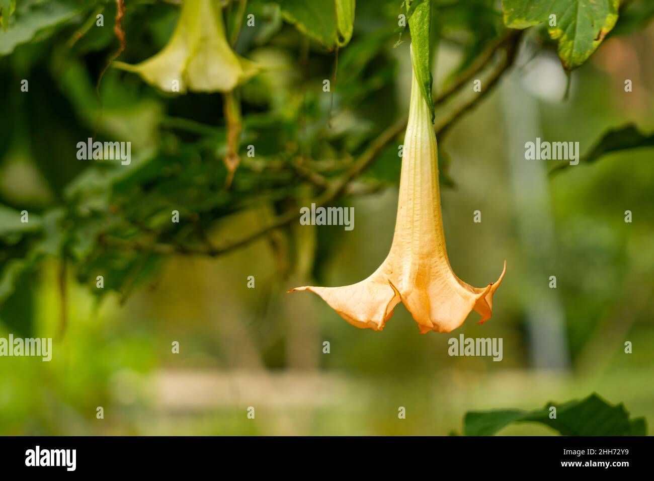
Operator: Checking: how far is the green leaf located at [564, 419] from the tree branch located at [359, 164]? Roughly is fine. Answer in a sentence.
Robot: The green leaf located at [564, 419] and the tree branch located at [359, 164] sit about 0.32 m from each other.
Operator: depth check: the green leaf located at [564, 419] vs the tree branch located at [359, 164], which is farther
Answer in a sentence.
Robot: Of the green leaf located at [564, 419] and the tree branch located at [359, 164], the one with the larger depth is the tree branch.
